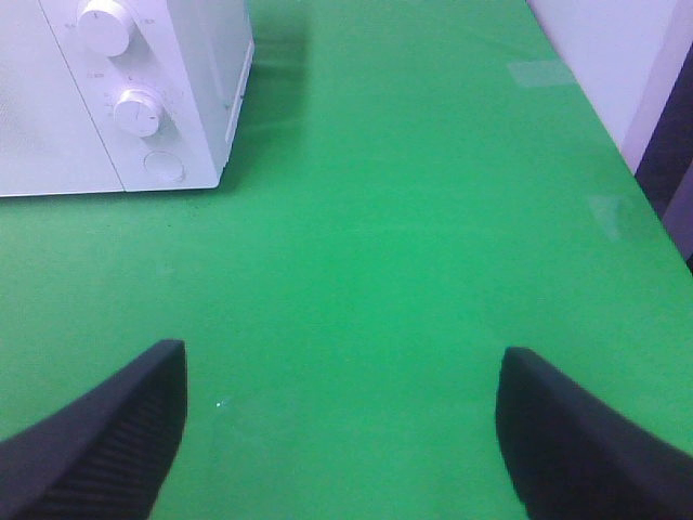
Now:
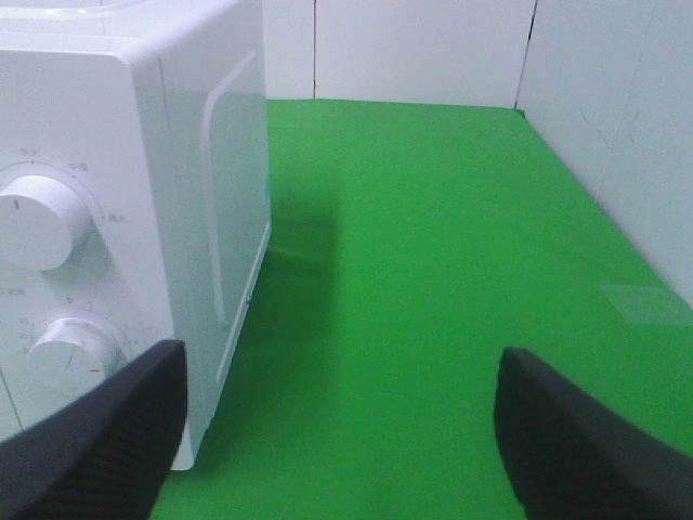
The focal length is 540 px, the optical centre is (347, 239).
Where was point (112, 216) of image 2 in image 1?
[146, 20]
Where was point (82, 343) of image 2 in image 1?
[143, 101]
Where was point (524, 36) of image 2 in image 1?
out of view
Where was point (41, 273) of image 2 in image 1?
[112, 61]
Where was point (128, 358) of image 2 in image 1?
[169, 113]
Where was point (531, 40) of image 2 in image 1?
out of view
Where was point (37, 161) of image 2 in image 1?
out of view
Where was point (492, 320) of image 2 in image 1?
[421, 95]
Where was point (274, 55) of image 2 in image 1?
out of view
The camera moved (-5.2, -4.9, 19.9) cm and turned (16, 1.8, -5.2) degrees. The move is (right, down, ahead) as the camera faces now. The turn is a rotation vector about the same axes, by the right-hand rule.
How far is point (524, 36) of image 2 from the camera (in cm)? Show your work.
In image 1: out of view, so can't triangulate
Depth: about 87.7 cm
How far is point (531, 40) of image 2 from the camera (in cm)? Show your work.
In image 1: out of view, so can't triangulate
Depth: about 87.5 cm
